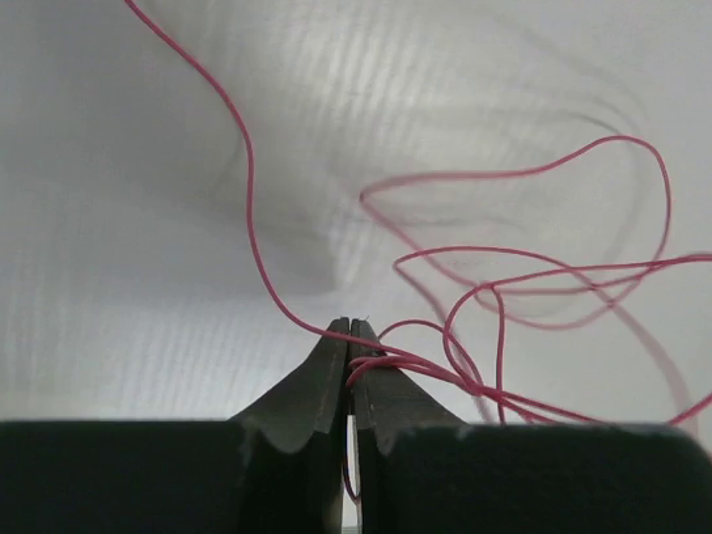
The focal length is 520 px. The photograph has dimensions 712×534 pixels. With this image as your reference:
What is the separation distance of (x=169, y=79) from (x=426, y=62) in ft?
0.212

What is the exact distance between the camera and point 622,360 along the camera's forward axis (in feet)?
0.698

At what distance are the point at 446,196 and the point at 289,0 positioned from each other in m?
0.069

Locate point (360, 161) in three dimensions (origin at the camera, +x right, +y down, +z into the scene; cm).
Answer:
(0.0, -2.9, 14.1)

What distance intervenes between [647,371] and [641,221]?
80 millimetres

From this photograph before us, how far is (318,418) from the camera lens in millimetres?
77

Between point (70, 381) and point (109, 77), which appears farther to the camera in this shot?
point (70, 381)

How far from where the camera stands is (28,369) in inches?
5.79

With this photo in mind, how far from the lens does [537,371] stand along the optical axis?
203 mm

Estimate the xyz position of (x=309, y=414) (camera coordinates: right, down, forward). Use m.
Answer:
(-0.008, 0.023, 0.078)

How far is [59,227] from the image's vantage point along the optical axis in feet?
0.423

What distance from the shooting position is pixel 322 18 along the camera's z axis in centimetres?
12.1

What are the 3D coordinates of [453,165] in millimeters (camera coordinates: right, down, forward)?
(28, -29, 149)

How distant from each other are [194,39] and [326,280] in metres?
0.076

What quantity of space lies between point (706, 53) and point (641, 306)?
0.094 m

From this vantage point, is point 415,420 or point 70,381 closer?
point 415,420

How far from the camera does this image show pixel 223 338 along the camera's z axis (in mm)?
159

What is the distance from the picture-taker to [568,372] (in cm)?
20.8

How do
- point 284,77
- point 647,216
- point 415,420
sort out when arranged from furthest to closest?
point 647,216, point 284,77, point 415,420

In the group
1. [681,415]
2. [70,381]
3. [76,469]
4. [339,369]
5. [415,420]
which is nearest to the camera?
[76,469]

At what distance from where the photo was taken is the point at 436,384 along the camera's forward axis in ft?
0.633

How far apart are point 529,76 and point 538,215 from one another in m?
0.045

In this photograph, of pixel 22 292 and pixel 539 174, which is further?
pixel 539 174
